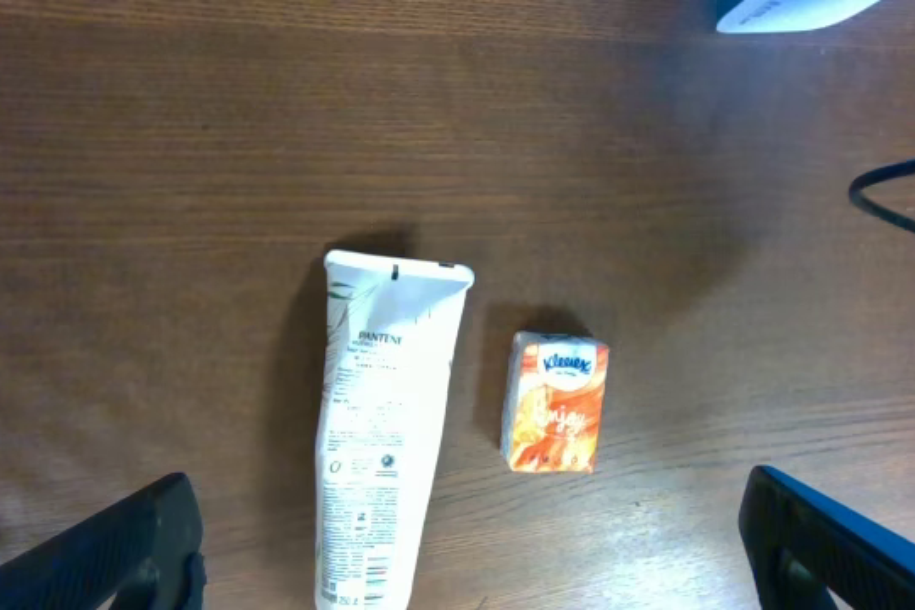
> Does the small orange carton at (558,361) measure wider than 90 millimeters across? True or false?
false
